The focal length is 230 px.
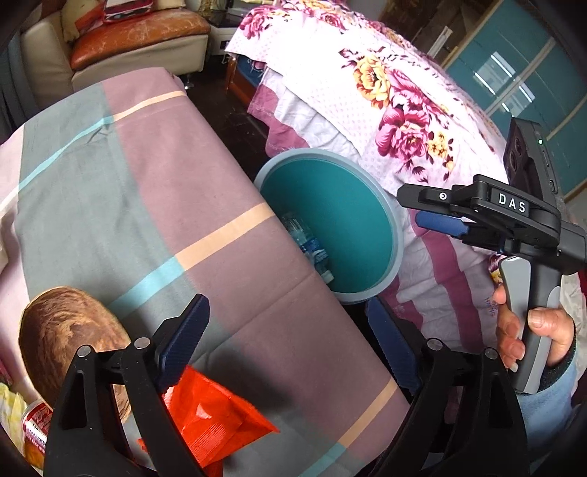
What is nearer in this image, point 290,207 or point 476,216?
point 476,216

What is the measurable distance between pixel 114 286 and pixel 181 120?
186 mm

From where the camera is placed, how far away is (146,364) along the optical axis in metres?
0.059

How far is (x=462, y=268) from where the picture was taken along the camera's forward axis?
329mm

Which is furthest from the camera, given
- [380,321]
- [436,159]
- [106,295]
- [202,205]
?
[436,159]

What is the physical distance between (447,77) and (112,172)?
4.720ft

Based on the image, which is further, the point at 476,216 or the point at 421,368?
the point at 476,216

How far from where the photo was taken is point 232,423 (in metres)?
0.100

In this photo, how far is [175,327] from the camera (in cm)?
8.1

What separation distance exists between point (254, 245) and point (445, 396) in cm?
16.3

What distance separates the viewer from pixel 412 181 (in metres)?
0.348

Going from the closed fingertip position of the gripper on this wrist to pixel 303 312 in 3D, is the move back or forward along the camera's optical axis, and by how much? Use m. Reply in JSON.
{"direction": "forward", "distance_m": 0.042}

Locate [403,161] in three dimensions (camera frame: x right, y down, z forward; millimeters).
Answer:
(212, -141, 355)

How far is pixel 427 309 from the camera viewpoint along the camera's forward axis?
1.495 ft

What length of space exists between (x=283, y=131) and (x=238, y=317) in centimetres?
52.2

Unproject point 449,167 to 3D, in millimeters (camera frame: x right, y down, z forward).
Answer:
(277, -122, 297)

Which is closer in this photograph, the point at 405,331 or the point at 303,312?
the point at 405,331

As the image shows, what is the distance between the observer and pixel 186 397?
0.100 meters

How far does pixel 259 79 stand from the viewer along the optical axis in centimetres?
54.3

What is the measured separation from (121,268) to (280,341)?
0.442 ft

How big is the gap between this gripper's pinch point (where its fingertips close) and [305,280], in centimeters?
5.5

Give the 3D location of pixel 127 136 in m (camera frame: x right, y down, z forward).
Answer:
(-0.170, -0.110, 0.178)

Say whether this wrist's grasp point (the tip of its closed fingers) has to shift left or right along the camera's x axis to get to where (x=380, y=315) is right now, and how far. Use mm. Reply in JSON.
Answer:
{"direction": "right", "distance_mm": 45}

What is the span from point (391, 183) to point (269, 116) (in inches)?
16.70

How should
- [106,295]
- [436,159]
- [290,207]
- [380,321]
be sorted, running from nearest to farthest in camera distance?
1. [380,321]
2. [106,295]
3. [436,159]
4. [290,207]

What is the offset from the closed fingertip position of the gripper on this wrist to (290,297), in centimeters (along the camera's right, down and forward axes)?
(0.3, 1.1, 4.4)

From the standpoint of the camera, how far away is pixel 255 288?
0.168 m
